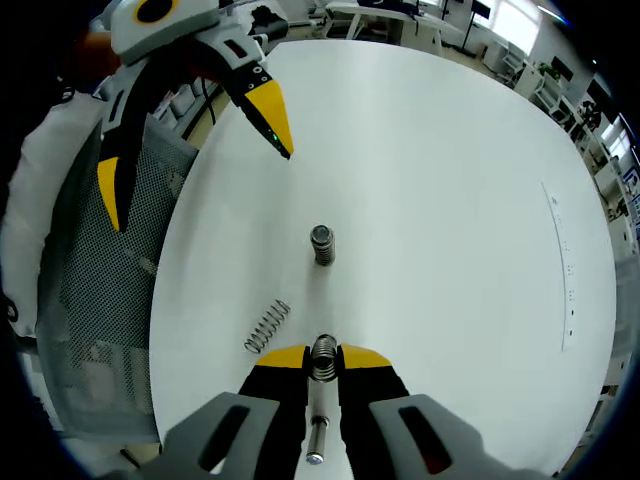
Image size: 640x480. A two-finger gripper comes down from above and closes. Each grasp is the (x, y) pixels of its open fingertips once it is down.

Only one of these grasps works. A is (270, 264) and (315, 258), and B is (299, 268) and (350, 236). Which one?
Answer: B

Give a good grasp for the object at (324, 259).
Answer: [[300, 252], [346, 245]]

